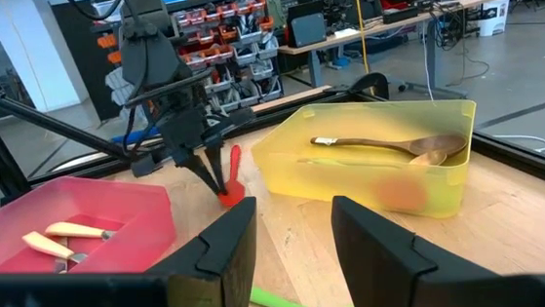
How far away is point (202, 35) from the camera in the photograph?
213.5 cm

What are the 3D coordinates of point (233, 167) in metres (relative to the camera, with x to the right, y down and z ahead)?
(-0.057, 0.020, 0.459)

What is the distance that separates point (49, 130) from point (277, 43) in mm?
1825

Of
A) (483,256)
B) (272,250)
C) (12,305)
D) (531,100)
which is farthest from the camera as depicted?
(531,100)

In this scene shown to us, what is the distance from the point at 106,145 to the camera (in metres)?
0.612

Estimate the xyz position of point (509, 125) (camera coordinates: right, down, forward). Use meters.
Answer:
(1.689, -0.202, 2.288)

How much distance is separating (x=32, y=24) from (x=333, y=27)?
3938 mm

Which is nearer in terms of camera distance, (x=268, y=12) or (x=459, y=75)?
(x=268, y=12)

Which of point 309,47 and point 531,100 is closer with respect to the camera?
point 309,47

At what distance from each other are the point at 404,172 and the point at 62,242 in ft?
1.481

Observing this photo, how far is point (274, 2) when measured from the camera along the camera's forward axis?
2.228 m

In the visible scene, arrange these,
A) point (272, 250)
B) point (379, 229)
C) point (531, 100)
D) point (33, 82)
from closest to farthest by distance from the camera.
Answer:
point (379, 229), point (272, 250), point (531, 100), point (33, 82)

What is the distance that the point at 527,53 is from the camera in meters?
3.594

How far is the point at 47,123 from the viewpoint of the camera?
22.38 inches

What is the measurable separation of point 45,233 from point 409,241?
529 millimetres

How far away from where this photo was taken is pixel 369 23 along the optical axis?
248.2 cm

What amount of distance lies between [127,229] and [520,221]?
0.392 m

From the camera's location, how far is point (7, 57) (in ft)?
13.390

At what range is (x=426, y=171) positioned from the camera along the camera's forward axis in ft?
1.017

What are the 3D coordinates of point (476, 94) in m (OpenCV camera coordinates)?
(1.834, -0.536, 2.885)

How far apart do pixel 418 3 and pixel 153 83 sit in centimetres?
285.9

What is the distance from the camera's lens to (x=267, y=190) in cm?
45.5

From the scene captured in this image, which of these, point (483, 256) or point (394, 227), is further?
point (483, 256)
